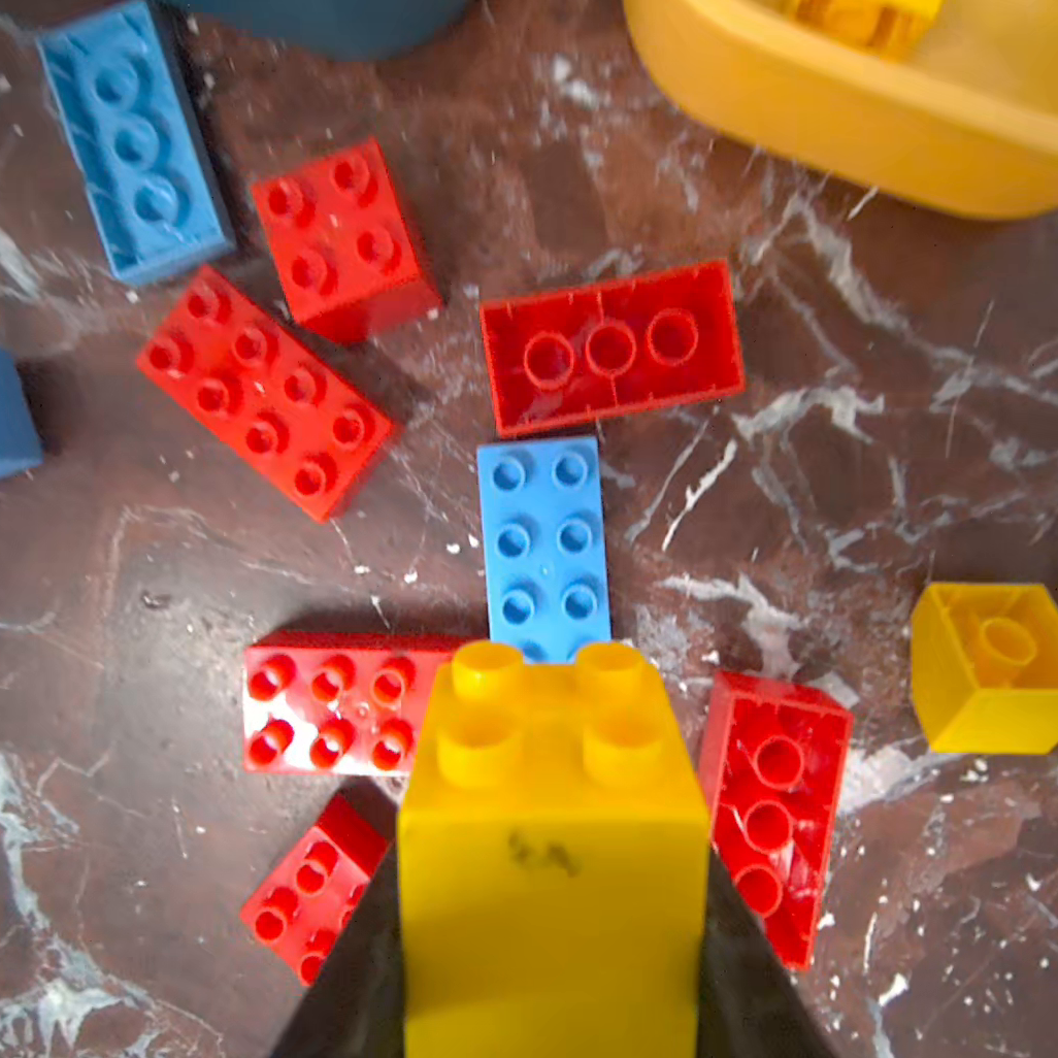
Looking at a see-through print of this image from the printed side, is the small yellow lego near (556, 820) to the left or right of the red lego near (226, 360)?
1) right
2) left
1
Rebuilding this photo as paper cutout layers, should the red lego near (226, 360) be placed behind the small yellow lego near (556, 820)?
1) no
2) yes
2
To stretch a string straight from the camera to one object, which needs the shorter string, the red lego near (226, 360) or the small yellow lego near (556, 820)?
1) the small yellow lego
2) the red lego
1
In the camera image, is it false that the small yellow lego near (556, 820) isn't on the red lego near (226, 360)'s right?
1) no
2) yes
2
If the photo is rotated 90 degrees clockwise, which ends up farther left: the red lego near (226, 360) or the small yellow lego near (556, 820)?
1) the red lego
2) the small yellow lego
2
